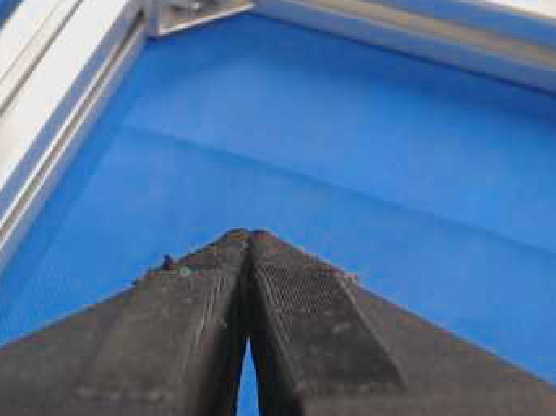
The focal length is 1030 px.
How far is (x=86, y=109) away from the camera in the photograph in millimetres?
313

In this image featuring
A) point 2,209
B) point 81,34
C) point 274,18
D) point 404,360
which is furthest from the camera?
point 274,18

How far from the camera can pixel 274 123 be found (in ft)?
1.059

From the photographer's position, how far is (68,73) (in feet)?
0.999

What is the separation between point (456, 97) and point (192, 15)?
92mm

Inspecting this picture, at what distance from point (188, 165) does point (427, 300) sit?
0.082 m

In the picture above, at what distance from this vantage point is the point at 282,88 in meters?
0.335

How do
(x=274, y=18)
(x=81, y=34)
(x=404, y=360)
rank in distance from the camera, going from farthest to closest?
(x=274, y=18)
(x=81, y=34)
(x=404, y=360)

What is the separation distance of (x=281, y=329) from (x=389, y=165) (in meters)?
0.218

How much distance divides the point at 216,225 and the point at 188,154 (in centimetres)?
3.0

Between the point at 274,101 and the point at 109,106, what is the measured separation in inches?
2.06

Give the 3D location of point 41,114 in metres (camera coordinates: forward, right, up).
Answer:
(0.293, -0.068, 0.027)

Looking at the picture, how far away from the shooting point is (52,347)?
0.091 metres

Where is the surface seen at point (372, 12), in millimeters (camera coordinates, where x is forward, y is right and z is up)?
(346, 31, 65)

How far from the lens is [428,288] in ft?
0.934

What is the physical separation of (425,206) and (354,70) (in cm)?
6.1

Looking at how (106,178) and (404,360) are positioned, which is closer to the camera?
(404,360)

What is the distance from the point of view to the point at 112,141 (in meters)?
0.314

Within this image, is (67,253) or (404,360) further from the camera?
(67,253)

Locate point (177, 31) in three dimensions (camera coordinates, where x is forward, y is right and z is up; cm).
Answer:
(35.0, -3.4, 6.0)

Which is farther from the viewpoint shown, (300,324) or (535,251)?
(535,251)

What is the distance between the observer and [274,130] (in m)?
0.321

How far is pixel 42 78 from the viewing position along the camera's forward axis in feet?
1.000
